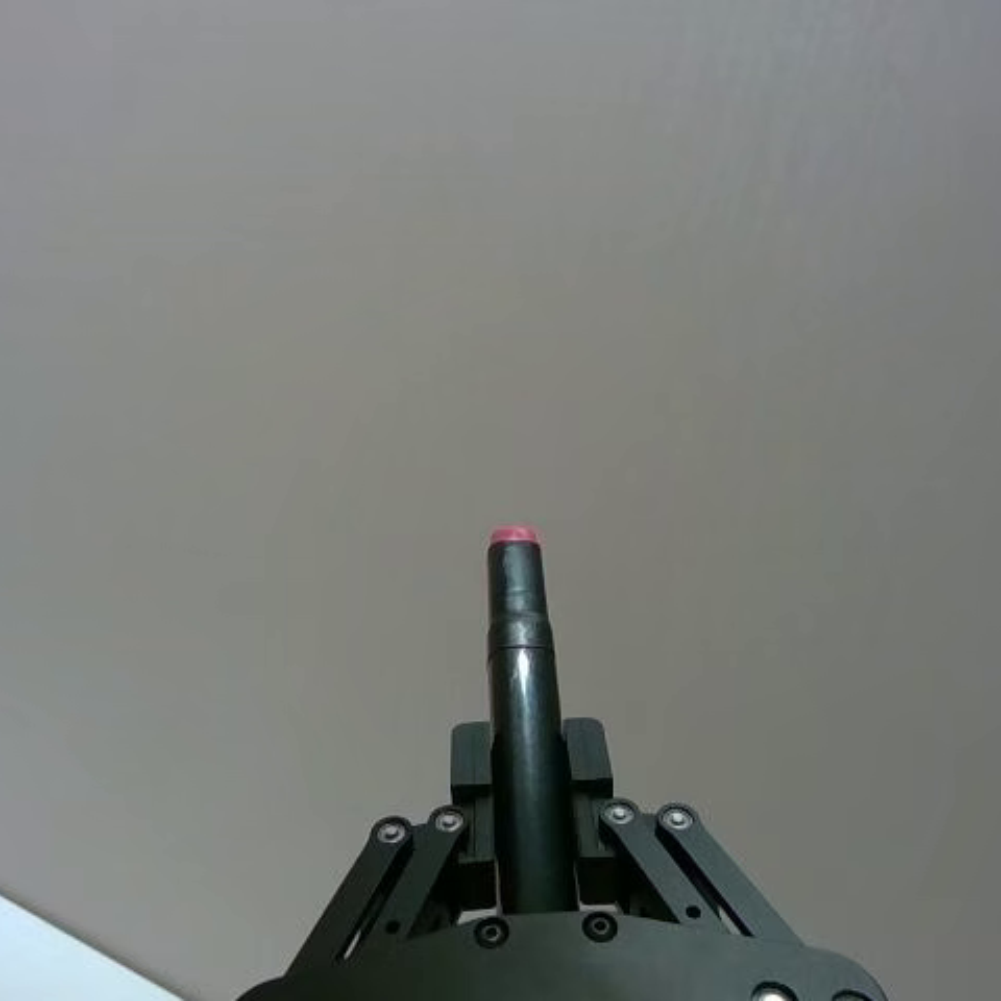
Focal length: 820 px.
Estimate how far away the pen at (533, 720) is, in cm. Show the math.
Physical size ~ 1.3 cm
Edge pixels: (490, 722), (560, 719)
Apparent size = sqrt((560 - 490)**2 + (722 - 719)**2) = 70 px
Distance = focal length * physical size / apparent size = 820 * 1.3 / 70 = 15.2 cm
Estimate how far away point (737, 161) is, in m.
0.261
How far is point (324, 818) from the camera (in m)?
0.316
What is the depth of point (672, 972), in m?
0.096
